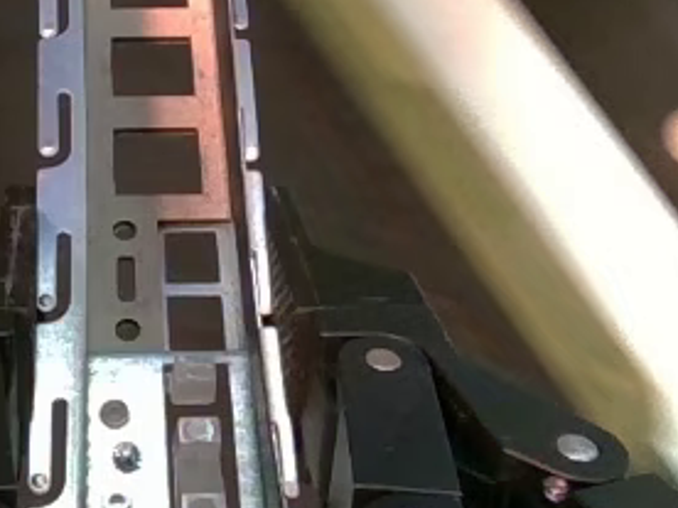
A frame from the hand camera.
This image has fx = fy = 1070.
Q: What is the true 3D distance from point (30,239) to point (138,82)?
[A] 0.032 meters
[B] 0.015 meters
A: A
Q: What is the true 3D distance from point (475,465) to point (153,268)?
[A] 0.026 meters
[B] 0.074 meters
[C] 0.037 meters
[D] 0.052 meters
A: D
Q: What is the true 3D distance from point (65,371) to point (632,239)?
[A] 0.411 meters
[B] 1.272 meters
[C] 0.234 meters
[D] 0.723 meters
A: A
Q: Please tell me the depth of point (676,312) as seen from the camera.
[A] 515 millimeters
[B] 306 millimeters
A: A
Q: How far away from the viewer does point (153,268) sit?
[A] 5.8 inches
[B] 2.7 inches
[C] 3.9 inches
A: A
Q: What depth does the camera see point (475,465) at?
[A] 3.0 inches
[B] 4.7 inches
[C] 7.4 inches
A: B
